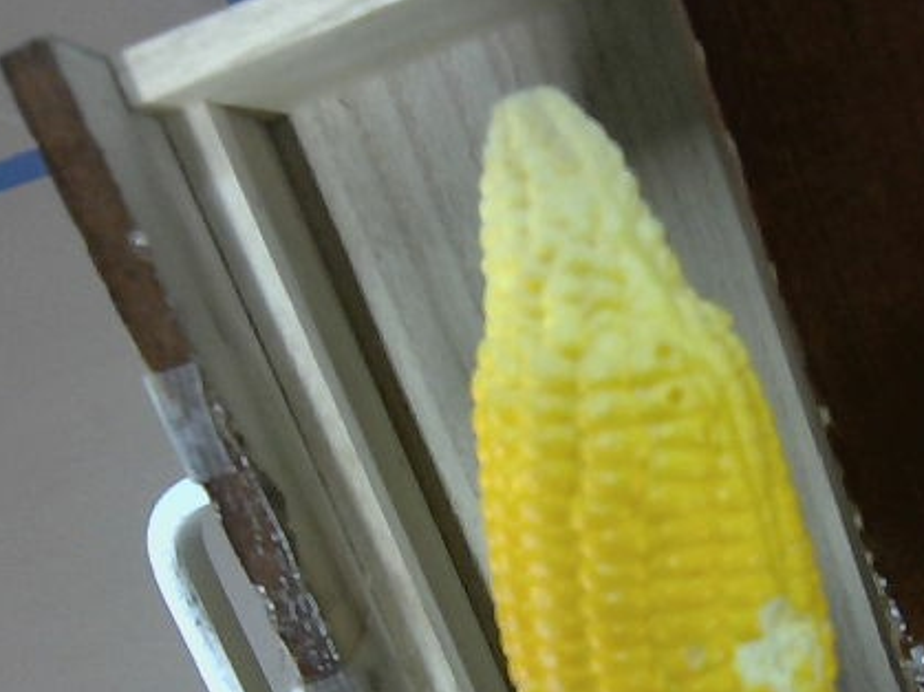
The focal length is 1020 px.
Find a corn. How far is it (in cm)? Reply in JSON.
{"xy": [656, 582], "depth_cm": 12.4}
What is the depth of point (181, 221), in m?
0.187
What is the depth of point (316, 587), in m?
0.190
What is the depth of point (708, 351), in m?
0.127
